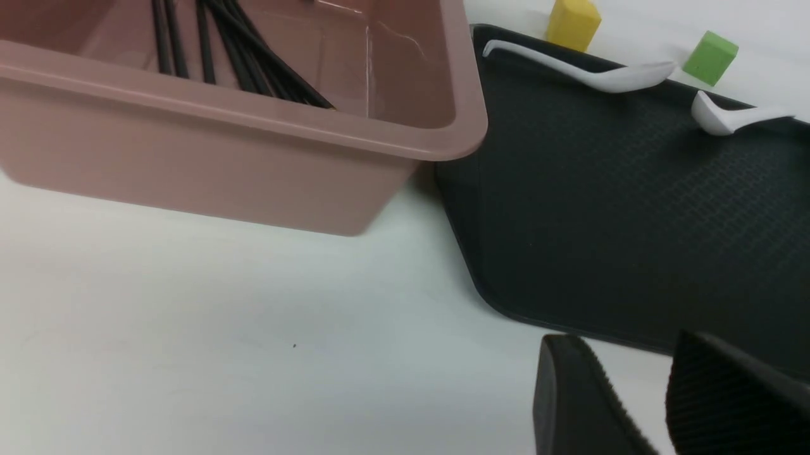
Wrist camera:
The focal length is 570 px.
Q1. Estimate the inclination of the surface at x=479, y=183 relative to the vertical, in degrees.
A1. 86 degrees.

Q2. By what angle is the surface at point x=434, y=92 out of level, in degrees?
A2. 83 degrees.

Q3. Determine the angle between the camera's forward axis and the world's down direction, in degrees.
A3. 47 degrees.

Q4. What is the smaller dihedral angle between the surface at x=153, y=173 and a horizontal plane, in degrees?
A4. 76 degrees.

